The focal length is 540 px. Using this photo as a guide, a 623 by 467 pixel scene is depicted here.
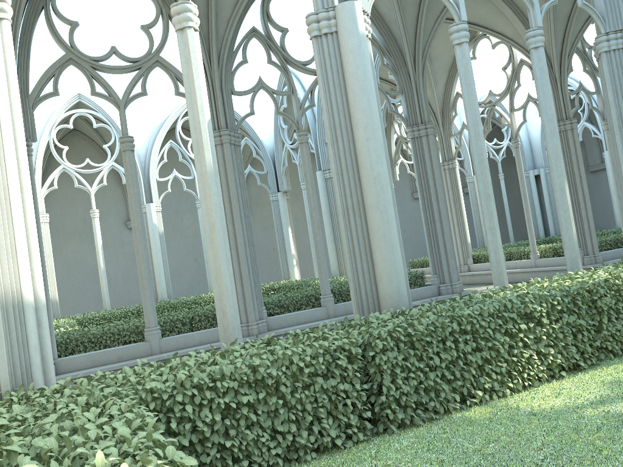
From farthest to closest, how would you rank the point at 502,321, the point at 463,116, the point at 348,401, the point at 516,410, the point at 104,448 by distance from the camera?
1. the point at 463,116
2. the point at 502,321
3. the point at 516,410
4. the point at 348,401
5. the point at 104,448

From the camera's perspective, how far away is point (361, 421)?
13.7 ft

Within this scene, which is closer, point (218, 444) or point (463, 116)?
point (218, 444)

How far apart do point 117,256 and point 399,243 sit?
17.4 meters

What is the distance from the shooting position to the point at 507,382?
4.83 m

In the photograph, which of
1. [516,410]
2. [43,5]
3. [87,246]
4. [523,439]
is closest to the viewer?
[523,439]

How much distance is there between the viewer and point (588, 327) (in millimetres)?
5266

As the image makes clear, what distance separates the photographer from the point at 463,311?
183 inches

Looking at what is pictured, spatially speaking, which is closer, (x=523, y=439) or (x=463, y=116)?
(x=523, y=439)

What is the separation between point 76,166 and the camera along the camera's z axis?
16680 millimetres

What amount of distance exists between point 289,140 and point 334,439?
14.9m

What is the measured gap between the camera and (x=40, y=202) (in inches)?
634

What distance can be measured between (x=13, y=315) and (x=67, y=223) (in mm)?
17742

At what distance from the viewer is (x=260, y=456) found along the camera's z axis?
12.4 feet

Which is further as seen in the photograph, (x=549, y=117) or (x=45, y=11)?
(x=45, y=11)

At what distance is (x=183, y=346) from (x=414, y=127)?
6.62 metres

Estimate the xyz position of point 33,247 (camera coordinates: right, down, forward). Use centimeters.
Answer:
(-220, 11, 427)

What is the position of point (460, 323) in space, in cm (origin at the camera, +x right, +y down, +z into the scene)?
(132, 80, 480)

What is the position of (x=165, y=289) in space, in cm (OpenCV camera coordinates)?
(-465, 177, 1720)

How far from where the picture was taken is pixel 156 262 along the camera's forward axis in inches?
674

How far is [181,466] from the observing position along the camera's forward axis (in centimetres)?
183

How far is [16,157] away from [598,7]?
769 centimetres

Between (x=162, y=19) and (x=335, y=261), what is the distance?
327 inches
